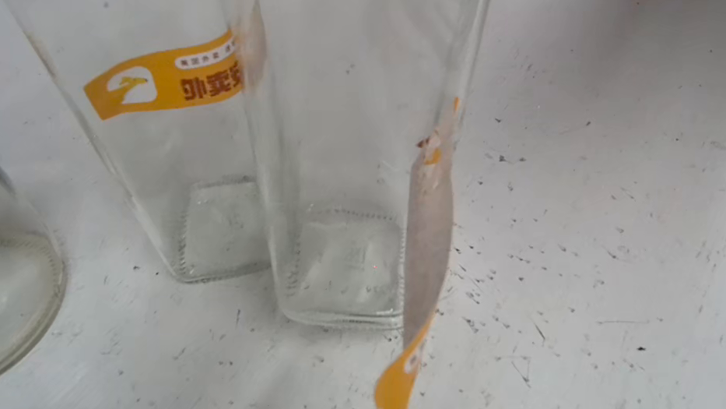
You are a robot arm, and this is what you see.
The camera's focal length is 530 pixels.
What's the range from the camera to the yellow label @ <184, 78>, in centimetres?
14.7 centimetres from the camera.
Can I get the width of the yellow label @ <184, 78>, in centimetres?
My estimate is 1.6 centimetres.
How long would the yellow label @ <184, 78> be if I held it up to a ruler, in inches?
Maybe 1.6 inches.
